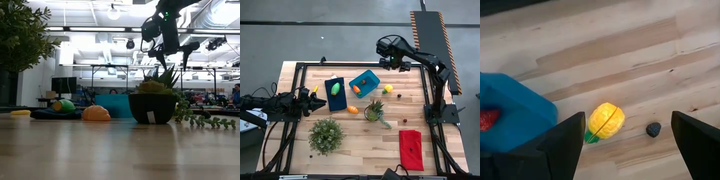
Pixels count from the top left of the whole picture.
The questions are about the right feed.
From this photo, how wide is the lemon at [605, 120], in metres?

About 0.046 metres.

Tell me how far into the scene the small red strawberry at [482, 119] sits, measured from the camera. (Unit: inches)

About 8.8 inches.

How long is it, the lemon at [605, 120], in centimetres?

About 7.7 centimetres.

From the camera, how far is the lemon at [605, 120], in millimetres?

About 232 millimetres.

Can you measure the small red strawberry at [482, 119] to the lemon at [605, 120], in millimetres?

About 172 millimetres.

